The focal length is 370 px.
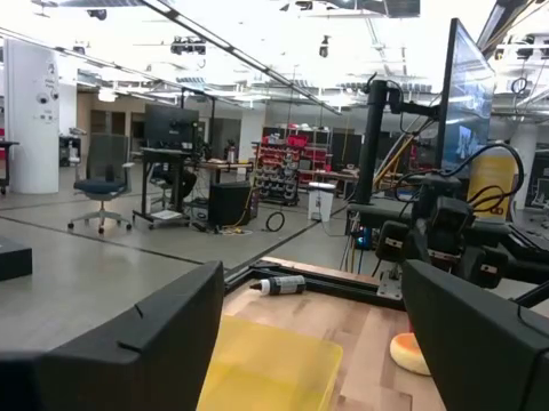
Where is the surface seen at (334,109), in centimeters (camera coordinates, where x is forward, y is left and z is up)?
(561.2, -91.0, 146.5)

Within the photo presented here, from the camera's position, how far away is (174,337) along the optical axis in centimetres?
6.9

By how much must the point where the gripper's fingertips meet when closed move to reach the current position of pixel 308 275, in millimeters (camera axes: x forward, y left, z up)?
(745, -65, -143)

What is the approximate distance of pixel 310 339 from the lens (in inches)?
18.78

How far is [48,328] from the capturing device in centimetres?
216.2

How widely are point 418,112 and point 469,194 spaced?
43.6 cm

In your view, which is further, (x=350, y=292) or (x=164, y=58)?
(x=164, y=58)

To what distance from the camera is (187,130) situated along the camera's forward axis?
15.694 feet

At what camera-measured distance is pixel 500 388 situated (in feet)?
0.215

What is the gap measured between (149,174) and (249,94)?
1.977m

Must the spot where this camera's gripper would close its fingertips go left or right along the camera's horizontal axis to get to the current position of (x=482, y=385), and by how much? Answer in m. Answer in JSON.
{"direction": "right", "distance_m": 0.028}

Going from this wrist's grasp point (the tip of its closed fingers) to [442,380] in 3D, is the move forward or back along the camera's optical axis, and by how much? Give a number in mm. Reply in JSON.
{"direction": "back", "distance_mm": 25}

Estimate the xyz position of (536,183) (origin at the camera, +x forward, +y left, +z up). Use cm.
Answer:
(515.5, -374.1, 31.8)

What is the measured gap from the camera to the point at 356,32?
5.282 meters

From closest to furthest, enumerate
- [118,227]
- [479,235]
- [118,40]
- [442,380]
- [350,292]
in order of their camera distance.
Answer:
[442,380] < [350,292] < [479,235] < [118,227] < [118,40]

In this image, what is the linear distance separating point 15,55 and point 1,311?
432.4 cm

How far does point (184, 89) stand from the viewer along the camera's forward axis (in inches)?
228.91

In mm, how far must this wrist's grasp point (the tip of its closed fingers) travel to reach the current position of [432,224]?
527

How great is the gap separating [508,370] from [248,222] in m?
5.209

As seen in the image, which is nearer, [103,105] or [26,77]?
[26,77]

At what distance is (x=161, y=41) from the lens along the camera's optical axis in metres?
5.701

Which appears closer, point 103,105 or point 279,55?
point 279,55

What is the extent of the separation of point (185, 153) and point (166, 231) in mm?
1023

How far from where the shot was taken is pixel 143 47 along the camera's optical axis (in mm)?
5734

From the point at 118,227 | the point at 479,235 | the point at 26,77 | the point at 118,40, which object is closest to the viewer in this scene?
the point at 479,235

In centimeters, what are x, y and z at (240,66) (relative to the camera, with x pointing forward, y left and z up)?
(571.1, 51.9, 213.4)

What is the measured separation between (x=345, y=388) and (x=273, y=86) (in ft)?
18.496
